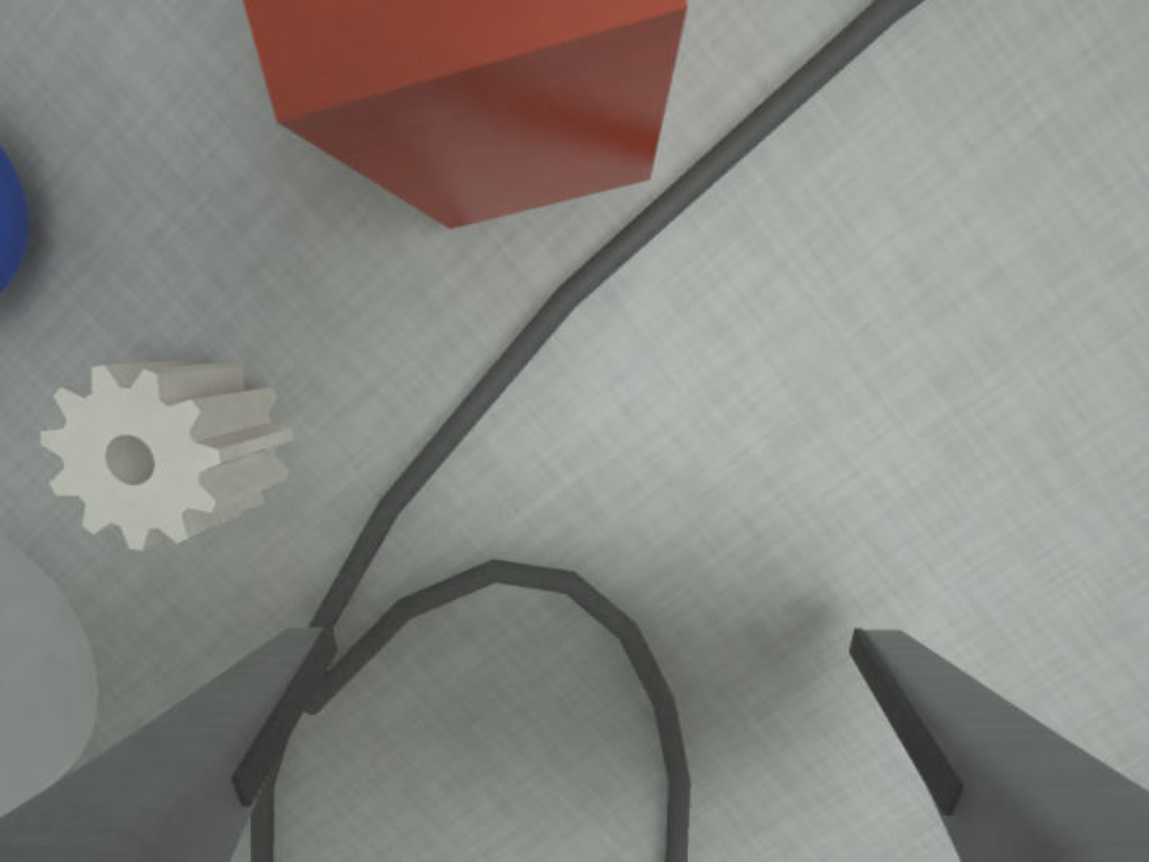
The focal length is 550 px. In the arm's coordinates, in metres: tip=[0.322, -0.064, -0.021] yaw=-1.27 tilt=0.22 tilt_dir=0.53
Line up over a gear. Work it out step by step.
Gear: at (174, 442)
Where the gripper would land: (592, 608)
Gap right in the picture ≈ -0.075 m
Gap up in the picture ≈ 0.040 m
Picture right, in the arm's axes = (cos(yaw), sin(yaw)) = (cos(-1.27), sin(-1.27)) = (0.296, -0.955)
Picture up, in the arm's axes = (-sin(yaw), cos(yaw)) = (0.955, 0.296)
Move = gap right × picture right + gap up × picture up = -0.075 × (0.296, -0.955) + 0.040 × (0.955, 0.296) = (0.016, 0.083) m
New position = tip + move = (0.322, -0.064) + (0.016, 0.083) = (0.338, 0.019) m
Distance to move = √(0.016² + 0.083²) = 0.085 m
Lined up before the move (within 0.02 m)? 0.085 ≥ 0.02, so no
